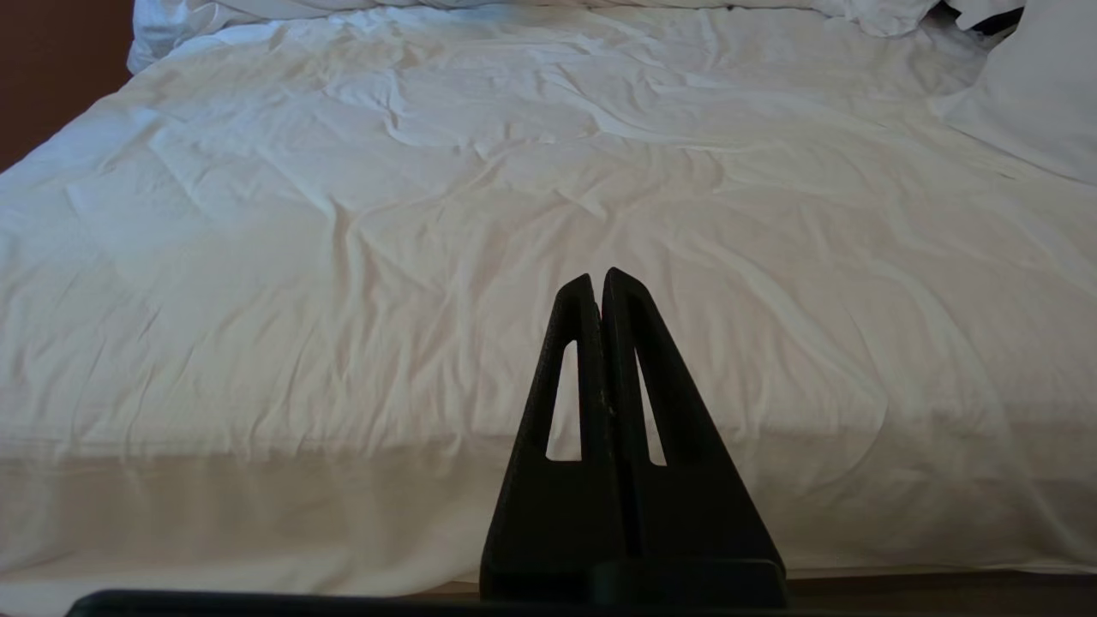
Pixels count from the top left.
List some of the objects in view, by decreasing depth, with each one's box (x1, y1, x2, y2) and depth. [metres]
- white pillow: [933, 0, 1097, 184], 0.653 m
- white bed sheet: [0, 6, 1097, 615], 0.520 m

